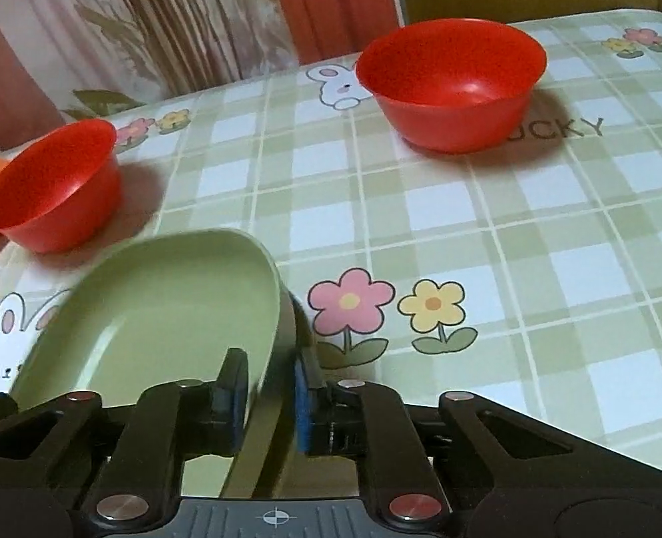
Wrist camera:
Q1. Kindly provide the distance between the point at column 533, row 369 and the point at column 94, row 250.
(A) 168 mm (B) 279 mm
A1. B

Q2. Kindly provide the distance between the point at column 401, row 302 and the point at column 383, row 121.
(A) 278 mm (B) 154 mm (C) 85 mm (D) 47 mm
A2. B

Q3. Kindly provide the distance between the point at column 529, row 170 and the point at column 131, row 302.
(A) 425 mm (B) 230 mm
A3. B

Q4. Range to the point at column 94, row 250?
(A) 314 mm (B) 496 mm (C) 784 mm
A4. A

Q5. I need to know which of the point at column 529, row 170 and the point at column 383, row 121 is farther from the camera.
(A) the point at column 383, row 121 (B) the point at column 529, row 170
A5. A

